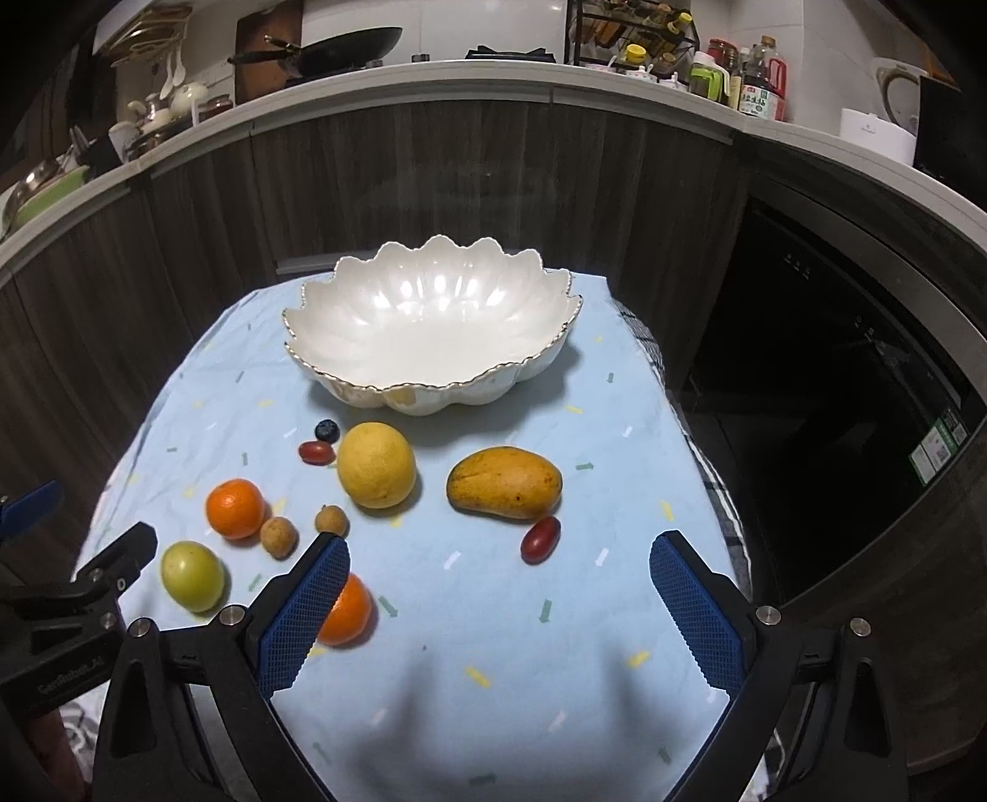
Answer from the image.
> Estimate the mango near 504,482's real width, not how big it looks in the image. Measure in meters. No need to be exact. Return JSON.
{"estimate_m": 0.05}
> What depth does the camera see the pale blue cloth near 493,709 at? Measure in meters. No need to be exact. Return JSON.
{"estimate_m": 0.16}
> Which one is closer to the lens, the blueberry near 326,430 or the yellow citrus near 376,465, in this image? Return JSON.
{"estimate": "yellow citrus"}
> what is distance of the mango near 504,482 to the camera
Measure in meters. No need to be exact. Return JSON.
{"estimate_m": 0.24}
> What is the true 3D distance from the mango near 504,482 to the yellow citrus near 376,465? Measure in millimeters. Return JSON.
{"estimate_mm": 80}
